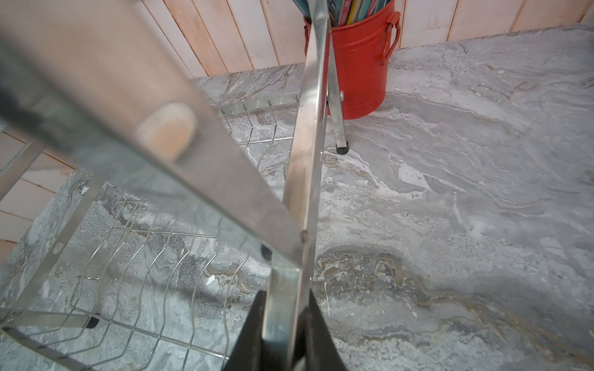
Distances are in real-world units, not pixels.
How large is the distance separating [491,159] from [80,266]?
1.838 feet

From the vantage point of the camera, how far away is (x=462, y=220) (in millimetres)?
192

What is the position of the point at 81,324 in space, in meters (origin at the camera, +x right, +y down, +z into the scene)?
(-0.254, 0.170, 0.263)

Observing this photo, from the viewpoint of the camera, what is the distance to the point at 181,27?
0.439 metres

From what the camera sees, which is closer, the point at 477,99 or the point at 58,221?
the point at 477,99

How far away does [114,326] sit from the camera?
0.257 meters

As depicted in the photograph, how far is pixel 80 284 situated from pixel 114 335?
0.371 ft

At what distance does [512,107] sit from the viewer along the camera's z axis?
22.6cm

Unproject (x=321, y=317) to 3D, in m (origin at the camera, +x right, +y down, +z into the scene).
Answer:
(0.014, 0.045, 0.074)

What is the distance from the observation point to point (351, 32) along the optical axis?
20.0 centimetres

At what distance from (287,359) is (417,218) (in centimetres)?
19.7

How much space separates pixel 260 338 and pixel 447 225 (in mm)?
208

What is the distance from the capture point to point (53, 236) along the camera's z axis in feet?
1.278

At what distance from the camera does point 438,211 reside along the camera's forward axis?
202 millimetres

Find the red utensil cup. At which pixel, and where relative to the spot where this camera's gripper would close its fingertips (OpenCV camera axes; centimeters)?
(359, 64), offset (8.5, -17.1, 13.1)

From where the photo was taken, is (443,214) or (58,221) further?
(58,221)

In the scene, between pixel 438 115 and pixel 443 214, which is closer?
pixel 443 214

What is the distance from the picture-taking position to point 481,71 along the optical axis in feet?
0.851
